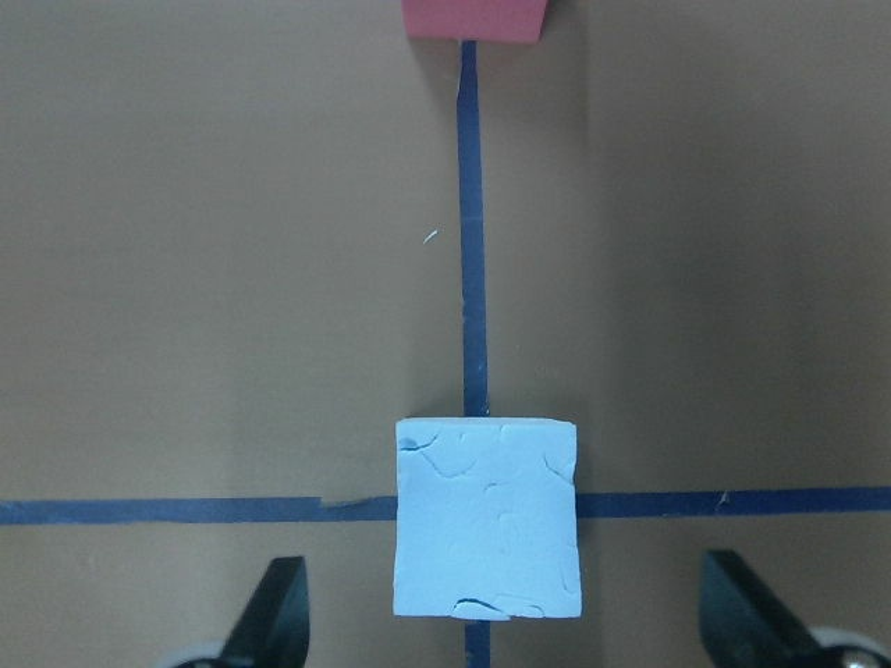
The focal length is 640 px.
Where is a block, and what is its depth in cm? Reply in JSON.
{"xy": [487, 546], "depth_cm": 20.7}
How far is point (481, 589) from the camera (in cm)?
20.6
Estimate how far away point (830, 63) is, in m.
0.243
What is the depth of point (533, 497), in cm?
20.8
